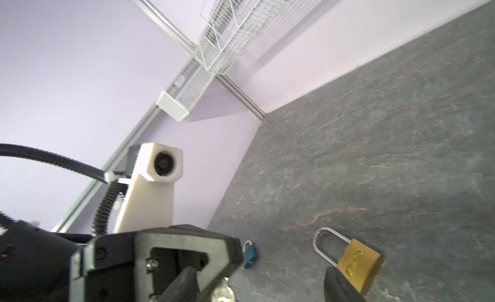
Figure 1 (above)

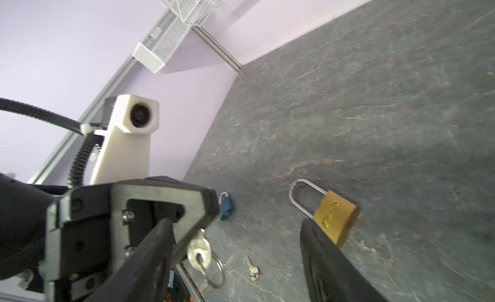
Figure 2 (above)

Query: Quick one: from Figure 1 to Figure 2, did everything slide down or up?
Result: up
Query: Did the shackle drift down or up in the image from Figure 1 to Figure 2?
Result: up
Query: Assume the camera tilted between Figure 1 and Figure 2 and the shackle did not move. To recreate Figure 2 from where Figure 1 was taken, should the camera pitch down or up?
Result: down
